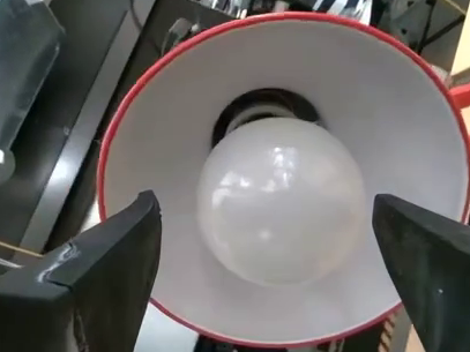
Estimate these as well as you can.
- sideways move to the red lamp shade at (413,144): right 5 cm
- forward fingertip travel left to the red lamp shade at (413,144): 3 cm
